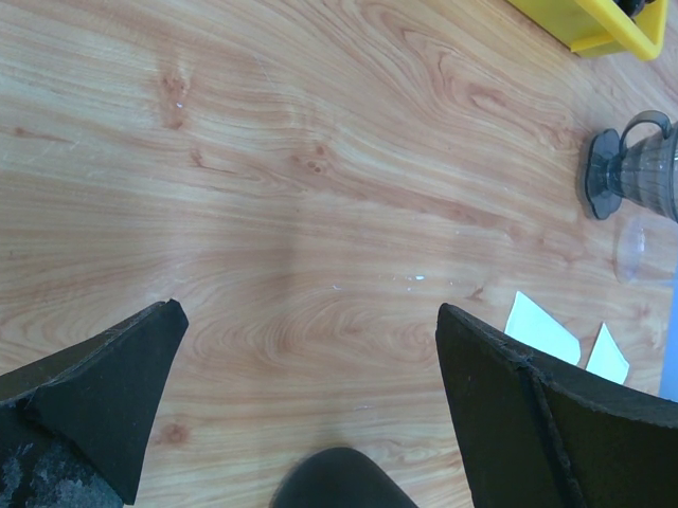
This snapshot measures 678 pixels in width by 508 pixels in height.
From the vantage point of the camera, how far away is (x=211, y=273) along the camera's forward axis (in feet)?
0.77

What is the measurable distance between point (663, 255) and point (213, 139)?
0.69 m

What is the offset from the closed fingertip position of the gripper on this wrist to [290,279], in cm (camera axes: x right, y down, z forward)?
(-1.7, -0.4, 12.0)

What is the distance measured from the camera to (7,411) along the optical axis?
0.206 ft

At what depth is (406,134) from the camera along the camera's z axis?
12.64 inches

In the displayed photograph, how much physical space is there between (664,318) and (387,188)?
0.61 m

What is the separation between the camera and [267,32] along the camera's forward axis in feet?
0.81

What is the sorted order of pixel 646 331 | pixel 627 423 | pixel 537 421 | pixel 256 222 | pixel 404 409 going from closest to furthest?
pixel 627 423, pixel 537 421, pixel 256 222, pixel 404 409, pixel 646 331

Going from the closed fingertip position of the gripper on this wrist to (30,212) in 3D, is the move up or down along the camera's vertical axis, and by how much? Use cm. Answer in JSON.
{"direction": "up", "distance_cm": 3.6}

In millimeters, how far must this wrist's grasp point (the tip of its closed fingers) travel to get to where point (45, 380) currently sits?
82

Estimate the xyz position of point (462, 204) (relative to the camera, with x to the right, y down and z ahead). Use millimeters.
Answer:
(96, -39, 368)

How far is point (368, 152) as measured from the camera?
300 millimetres

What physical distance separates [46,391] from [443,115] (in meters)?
0.33

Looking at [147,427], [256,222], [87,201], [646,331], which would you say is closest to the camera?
[147,427]

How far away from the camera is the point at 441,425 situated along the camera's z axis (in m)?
0.37

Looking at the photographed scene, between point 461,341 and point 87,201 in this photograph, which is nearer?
point 461,341

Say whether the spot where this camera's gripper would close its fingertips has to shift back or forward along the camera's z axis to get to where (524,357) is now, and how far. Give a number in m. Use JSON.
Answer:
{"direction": "back", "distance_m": 0.050}

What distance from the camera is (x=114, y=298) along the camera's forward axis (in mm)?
206

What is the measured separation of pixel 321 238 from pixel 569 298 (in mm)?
340

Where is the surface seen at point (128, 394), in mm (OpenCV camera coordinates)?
(-51, 34, 106)

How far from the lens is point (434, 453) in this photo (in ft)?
1.22

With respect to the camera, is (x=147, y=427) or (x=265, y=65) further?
(x=265, y=65)

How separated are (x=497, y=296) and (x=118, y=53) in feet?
1.12

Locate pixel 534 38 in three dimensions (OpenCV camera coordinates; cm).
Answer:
(17.2, -19.1, 41.5)

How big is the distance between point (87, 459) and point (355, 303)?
8.85 inches

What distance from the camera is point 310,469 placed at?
278 millimetres

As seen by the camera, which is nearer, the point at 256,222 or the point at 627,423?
the point at 627,423
